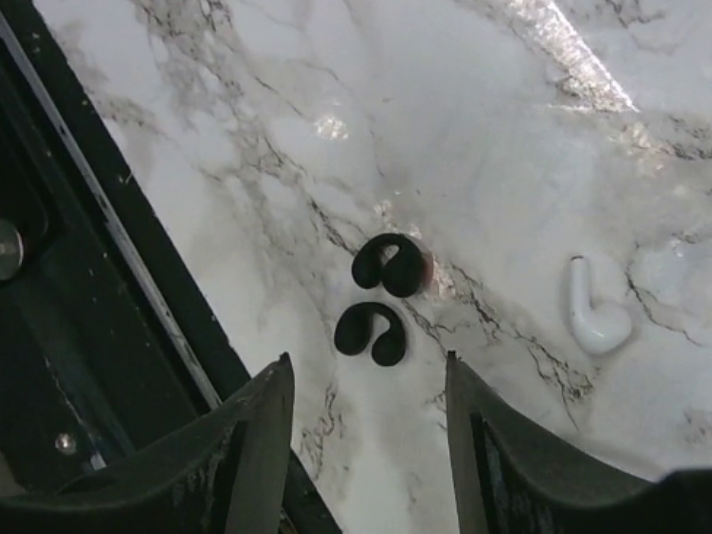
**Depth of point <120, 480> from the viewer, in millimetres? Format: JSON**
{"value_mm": 77}

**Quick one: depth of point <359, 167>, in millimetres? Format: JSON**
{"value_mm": 221}

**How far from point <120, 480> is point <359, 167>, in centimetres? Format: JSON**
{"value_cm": 16.2}

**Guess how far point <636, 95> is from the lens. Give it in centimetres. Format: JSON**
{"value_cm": 18.1}

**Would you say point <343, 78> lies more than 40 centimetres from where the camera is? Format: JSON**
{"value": false}

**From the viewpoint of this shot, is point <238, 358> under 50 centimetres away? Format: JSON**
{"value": true}

